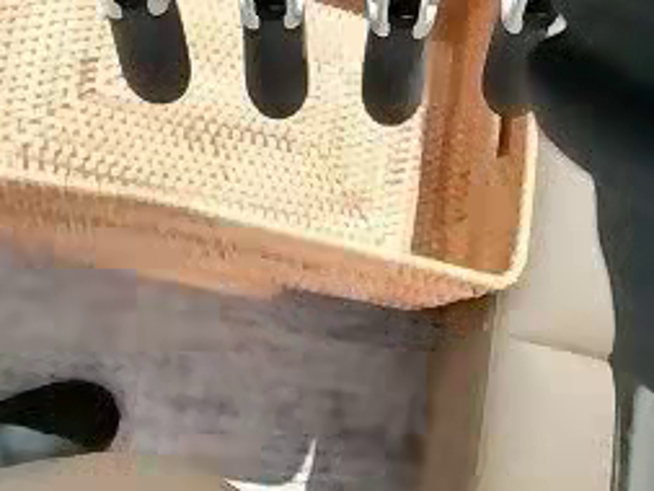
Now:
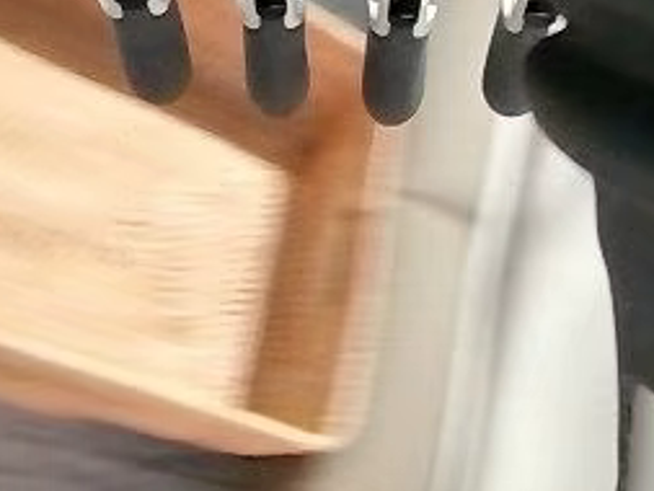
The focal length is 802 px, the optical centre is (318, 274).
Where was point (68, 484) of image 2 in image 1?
[273, 358]
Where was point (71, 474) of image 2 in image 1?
[274, 349]
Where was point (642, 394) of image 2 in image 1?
on the gripper
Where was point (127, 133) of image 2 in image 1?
hidden
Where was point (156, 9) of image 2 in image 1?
on the gripper
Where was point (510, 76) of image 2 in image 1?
on the gripper
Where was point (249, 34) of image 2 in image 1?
on the gripper
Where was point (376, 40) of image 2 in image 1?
on the gripper
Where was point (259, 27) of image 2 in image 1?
on the gripper
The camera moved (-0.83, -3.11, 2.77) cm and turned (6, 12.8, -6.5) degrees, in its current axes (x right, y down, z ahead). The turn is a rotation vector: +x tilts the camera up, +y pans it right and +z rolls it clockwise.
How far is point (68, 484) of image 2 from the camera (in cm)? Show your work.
In image 1: (273, 358)
Lens distortion: small
Corrected for the turn = (273, 358) rotated by (-6, -12.8, 6.5) degrees = (71, 433)
Parallax in y = 433 − 484 = -51 px
Pixels from centre = 433 − 274 = 159 px
Depth = (focal length × move down − pixels from centre × move ahead) / parallax = (802 × (-3.11) − 159 × 2.77) / (-51) = (-2494.22 − 440.43) / (-51) = -2934.65 / (-51) = 57.5 cm
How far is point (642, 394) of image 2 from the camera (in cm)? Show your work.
In image 1: it moves with the camera, so can't triangulate
Estimated depth ≈ 7.1 cm
